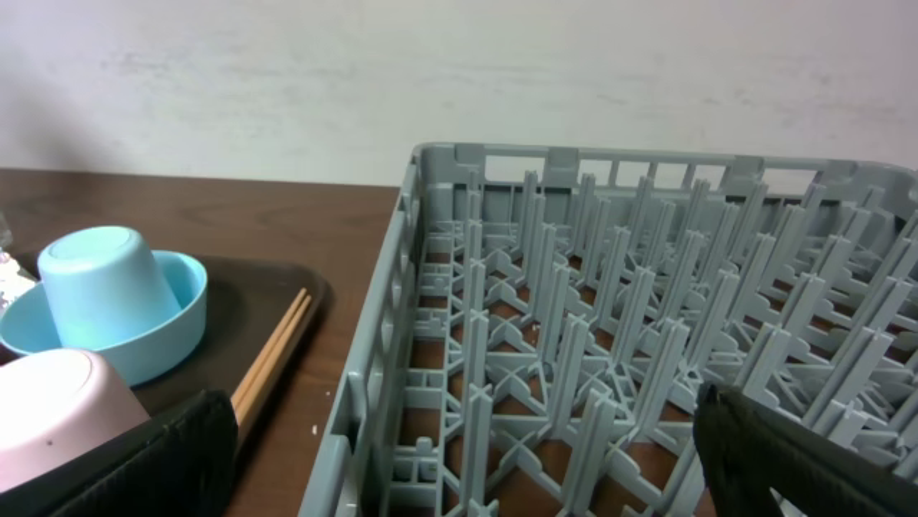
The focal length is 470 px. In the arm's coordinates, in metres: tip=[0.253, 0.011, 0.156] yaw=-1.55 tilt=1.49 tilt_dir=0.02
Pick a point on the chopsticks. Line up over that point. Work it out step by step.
Chopsticks: pixel (274, 358)
Spot straight below the gripper: below the picture
Error right in the picture ≈ -0.124 m
Error up in the picture ≈ 0.180 m
Picture right, in the arm's axes = (cos(yaw), sin(yaw)) = (cos(-1.55), sin(-1.55)) = (0.021, -1.000)
Picture up, in the arm's axes = (-sin(yaw), cos(yaw)) = (1.000, 0.021)
Move = error right · picture right + error up · picture up = -0.124 · (0.021, -1.000) + 0.180 · (1.000, 0.021) = (0.177, 0.128) m
Target = tip + move = (0.253, 0.011) + (0.177, 0.128) = (0.430, 0.139) m
Length of the move = √(0.177² + 0.128²) = 0.218 m
Lined up before the move (within 0.02 m)? 0.218 ≥ 0.02, so no
